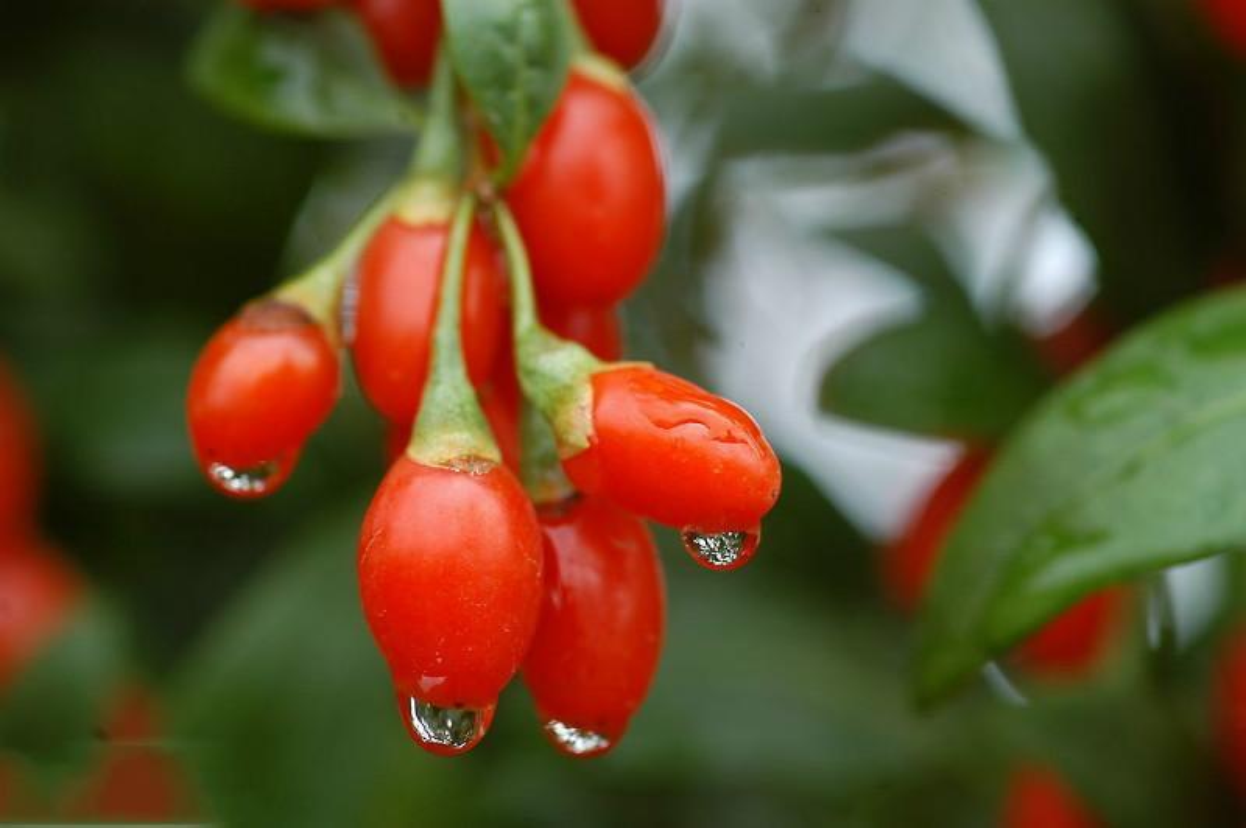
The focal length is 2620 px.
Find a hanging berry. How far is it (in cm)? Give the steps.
Position in the image: (591, 193)
Endpoints: (581, 302), (600, 63)
Apparent size = sqrt((600 - 581)^2 + (302 - 63)^2) = 240 px
Real size: about 1.5 cm
Depth = focal length * real size / apparent size = 2620 * 1.5 / 240 = 16.4 cm
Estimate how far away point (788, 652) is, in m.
0.25
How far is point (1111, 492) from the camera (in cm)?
18.2
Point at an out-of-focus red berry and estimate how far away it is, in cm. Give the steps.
Position in the image: (595, 626)
Endpoints: (583, 754), (605, 501)
Apparent size = sqrt((605 - 583)^2 + (754 - 501)^2) = 254 px
Real size: about 1.6 cm
Depth = focal length * real size / apparent size = 2620 * 1.6 / 254 = 16.5 cm
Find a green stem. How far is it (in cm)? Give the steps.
Position in the image: (447, 371)
Endpoints: (450, 464), (463, 196)
Apparent size = sqrt((463 - 450)^2 + (464 - 196)^2) = 268 px
Real size: about 1.6 cm
Depth = focal length * real size / apparent size = 2620 * 1.6 / 268 = 15.6 cm
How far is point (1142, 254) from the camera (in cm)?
22.9
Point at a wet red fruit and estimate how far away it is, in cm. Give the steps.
Position in the image: (449, 593)
Endpoints: (449, 469), (452, 752)
Apparent size = sqrt((452 - 449)^2 + (752 - 469)^2) = 283 px
Real size: about 1.6 cm
Depth = focal length * real size / apparent size = 2620 * 1.6 / 283 = 14.8 cm
